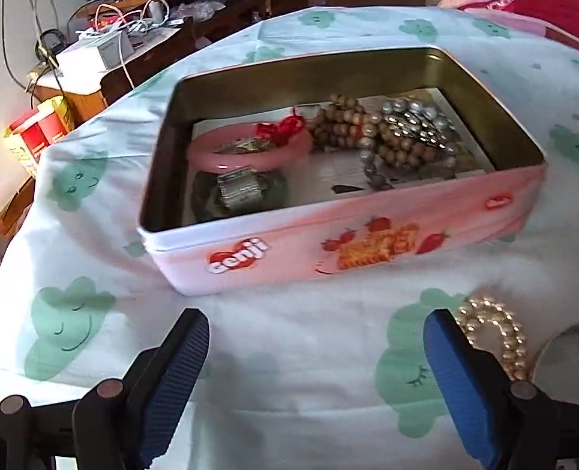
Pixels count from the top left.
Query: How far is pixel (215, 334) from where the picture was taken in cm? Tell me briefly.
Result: Pixel (215, 334) lies at roughly 16.3 cm from the camera.
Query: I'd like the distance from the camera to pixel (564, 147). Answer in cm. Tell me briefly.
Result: The distance from the camera to pixel (564, 147) is 21.0 cm.
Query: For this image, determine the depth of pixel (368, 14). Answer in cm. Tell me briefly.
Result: Looking through the camera, pixel (368, 14) is about 38.7 cm away.
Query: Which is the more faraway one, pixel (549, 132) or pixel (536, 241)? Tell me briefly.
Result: Between pixel (549, 132) and pixel (536, 241), the greater distance from the camera belongs to pixel (549, 132).
